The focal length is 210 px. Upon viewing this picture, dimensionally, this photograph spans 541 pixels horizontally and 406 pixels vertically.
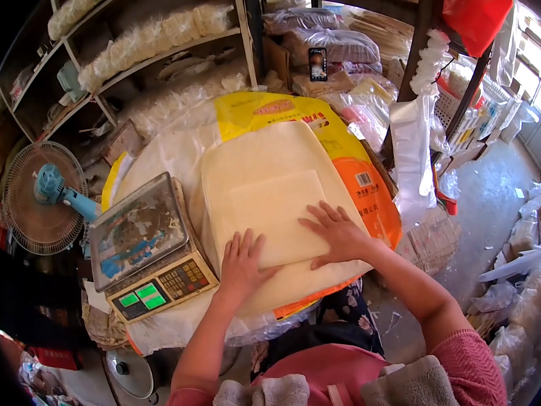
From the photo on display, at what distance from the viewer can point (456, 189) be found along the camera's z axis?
106.2 cm

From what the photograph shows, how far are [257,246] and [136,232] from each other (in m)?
0.322

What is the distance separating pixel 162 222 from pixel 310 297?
39.7 cm

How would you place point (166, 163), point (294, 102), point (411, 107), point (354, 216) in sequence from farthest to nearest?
point (294, 102), point (166, 163), point (354, 216), point (411, 107)

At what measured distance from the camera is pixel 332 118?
2.180 feet

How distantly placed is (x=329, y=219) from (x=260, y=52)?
111.8 cm

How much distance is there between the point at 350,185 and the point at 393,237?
0.188 meters

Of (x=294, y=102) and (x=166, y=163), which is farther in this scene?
(x=294, y=102)

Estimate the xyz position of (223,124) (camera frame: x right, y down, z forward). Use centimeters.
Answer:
(-17.5, -28.4, 71.1)

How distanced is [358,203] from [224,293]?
393 millimetres

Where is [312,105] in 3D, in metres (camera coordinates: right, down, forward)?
(0.154, -0.371, 0.720)

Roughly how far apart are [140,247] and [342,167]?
1.885ft

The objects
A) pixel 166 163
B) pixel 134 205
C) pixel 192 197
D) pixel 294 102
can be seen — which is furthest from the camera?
pixel 294 102

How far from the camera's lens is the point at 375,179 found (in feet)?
1.761

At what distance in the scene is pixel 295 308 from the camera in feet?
1.426

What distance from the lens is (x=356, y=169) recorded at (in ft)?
1.791

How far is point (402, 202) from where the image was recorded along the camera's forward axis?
405 mm

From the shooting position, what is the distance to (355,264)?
1.320 feet

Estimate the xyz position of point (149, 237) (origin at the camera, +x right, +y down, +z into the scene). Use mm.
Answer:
(-298, 82, 444)

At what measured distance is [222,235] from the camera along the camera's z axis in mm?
480

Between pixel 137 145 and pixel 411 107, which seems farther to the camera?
pixel 137 145

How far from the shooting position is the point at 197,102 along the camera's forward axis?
810 mm

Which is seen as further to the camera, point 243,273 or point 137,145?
point 137,145
